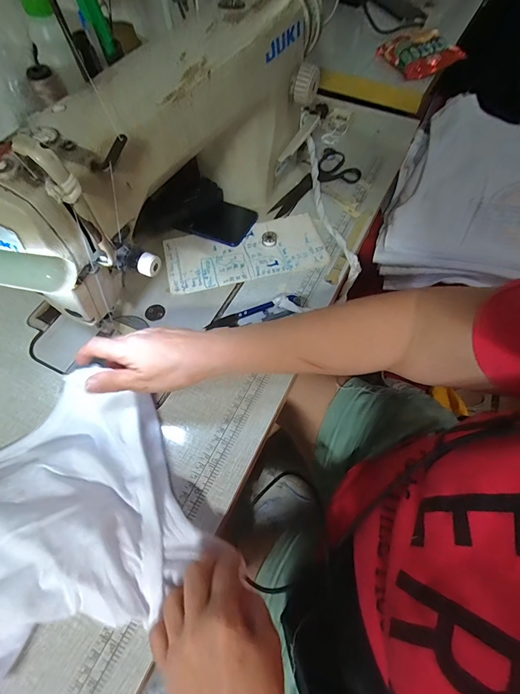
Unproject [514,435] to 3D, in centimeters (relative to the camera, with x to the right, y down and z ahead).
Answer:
(17.0, 5.9, 23.3)

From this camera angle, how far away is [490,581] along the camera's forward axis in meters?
0.217

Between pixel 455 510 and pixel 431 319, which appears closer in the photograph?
pixel 455 510

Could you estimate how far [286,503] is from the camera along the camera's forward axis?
1.003 metres

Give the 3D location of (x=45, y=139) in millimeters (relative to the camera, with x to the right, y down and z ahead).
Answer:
(-145, -140, 235)

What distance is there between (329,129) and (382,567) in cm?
67.6

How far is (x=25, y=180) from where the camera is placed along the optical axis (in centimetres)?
22.2

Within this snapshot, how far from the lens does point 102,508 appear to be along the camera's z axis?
29.2 centimetres

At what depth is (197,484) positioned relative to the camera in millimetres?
336

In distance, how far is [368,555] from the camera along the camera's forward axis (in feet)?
1.090

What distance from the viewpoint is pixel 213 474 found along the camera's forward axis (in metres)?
0.340

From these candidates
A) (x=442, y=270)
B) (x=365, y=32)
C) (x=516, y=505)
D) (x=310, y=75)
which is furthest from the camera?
(x=365, y=32)

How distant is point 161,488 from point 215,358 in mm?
127

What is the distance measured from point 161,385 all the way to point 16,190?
0.570 feet

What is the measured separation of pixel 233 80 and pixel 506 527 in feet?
1.461

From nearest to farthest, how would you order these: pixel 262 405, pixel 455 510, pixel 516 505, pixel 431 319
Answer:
1. pixel 516 505
2. pixel 455 510
3. pixel 431 319
4. pixel 262 405

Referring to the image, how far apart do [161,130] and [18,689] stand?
1.480ft

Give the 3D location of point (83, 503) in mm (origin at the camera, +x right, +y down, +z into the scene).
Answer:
(-149, 132, 294)

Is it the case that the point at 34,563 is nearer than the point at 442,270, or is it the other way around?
the point at 34,563

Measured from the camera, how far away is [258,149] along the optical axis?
1.528 feet

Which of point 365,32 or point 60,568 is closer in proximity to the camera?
point 60,568

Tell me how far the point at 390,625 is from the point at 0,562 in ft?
0.962

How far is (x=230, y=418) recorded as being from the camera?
0.367m
